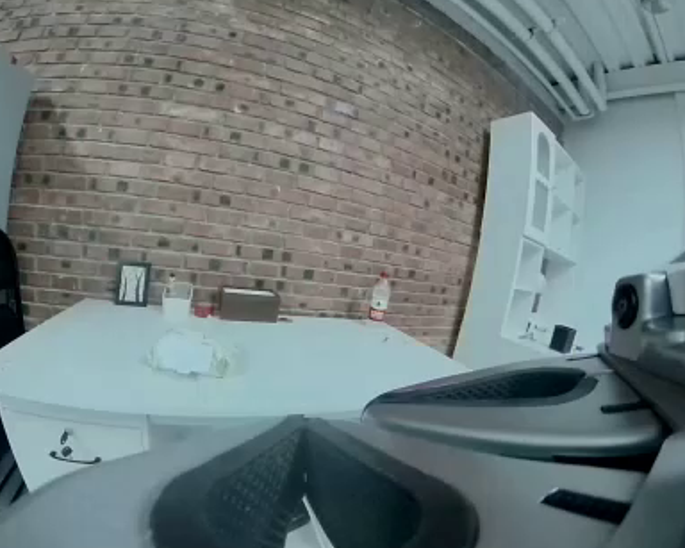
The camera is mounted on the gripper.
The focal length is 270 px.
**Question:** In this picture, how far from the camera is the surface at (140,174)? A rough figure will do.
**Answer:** The surface at (140,174) sits about 72 centimeters away.

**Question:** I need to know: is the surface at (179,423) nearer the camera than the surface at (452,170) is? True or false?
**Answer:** true

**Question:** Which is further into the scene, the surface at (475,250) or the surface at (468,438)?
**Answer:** The surface at (475,250) is farther.

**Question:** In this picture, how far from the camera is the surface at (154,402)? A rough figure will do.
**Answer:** It's 35 centimeters away.

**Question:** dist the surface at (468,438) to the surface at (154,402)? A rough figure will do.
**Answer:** Around 47 centimeters, point to point.

